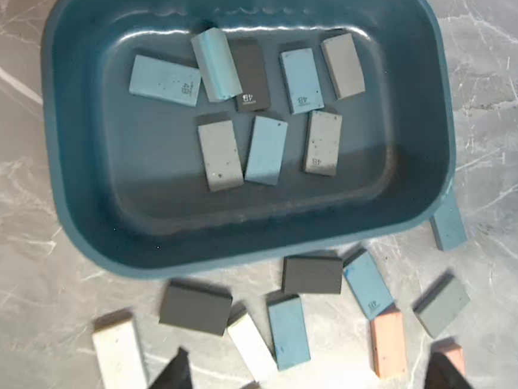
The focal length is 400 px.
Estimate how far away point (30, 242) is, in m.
0.258
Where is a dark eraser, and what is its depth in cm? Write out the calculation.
Pixel: (195, 308)
Edges: (163, 301), (228, 315)
Span in the image = √((228 - 163)² + (315 - 301)²) = 66 px
Physical span ≈ 4.4 cm
Depth = focal length × physical span / span in the image = 400 × 4.4 / 66 = 26.7 cm
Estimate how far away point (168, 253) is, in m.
0.242
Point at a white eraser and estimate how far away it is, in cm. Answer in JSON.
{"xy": [115, 338], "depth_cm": 26.0}
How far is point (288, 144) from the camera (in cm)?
30.7
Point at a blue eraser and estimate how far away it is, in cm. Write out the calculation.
Pixel: (163, 81)
Edges: (131, 73), (198, 87)
Span in the image = √((198 - 131)² + (87 - 73)²) = 68 px
Physical span ≈ 4.4 cm
Depth = focal length × physical span / span in the image = 400 × 4.4 / 68 = 25.9 cm
